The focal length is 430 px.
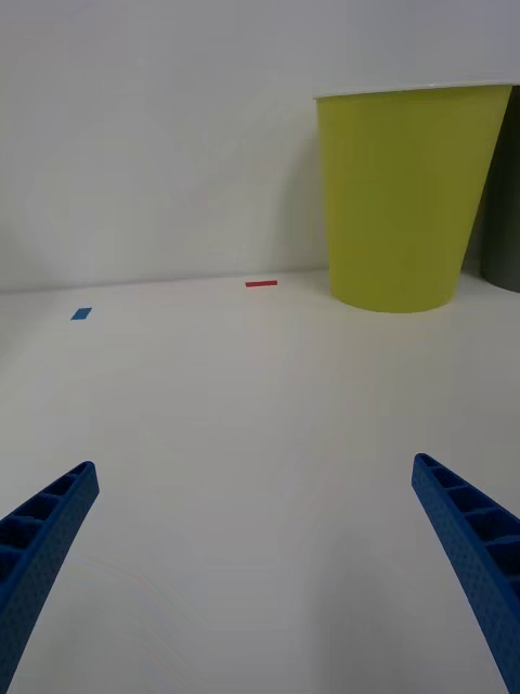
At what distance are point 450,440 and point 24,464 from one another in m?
0.315

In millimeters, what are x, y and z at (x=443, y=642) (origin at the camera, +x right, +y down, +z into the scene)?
(86, 136, 195)

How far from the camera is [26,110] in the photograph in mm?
529

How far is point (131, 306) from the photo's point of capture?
1.875ft

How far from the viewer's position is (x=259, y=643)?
0.200 m

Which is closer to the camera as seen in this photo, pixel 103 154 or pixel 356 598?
pixel 356 598

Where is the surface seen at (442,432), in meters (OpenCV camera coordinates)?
(0.138, 0.062, 0.318)

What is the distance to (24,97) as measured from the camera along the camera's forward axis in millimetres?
523

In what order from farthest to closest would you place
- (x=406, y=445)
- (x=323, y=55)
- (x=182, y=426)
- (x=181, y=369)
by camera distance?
(x=323, y=55), (x=181, y=369), (x=182, y=426), (x=406, y=445)

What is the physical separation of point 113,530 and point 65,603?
4.6cm

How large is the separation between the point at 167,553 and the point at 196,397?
0.503 feet

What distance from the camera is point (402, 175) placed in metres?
0.424

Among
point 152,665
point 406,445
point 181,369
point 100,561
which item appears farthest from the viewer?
point 181,369

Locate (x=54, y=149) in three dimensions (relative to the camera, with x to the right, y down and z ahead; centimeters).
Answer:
(-26.7, -26.2, 55.3)

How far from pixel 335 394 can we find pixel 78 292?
0.441m

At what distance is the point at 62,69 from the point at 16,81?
0.193 feet

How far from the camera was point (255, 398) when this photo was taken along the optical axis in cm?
37.1

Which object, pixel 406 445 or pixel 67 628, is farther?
pixel 406 445

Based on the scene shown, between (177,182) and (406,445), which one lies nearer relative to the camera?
(406,445)

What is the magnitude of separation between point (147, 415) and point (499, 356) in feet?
1.091

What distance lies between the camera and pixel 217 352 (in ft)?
1.467

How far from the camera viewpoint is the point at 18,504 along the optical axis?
0.922 feet

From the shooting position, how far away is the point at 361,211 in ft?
1.514
